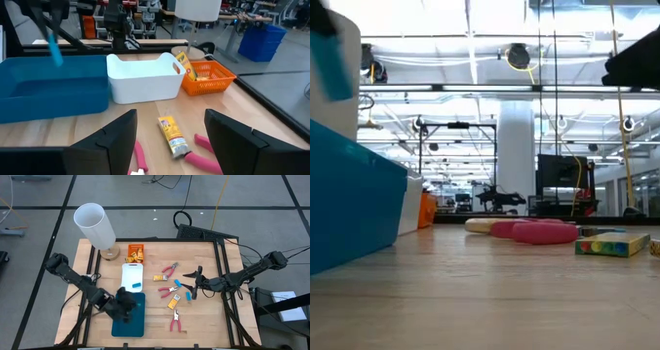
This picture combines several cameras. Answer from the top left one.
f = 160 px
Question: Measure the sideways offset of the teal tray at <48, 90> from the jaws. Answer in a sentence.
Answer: To be in line with the teal tray at <48, 90>, the fingertips should slide 29.7 centimeters to the left.

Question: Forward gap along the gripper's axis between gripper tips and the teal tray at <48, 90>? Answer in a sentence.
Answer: Depth-wise, along the approach, the teal tray at <48, 90> lies in front of the fingers by 28.8 centimeters.

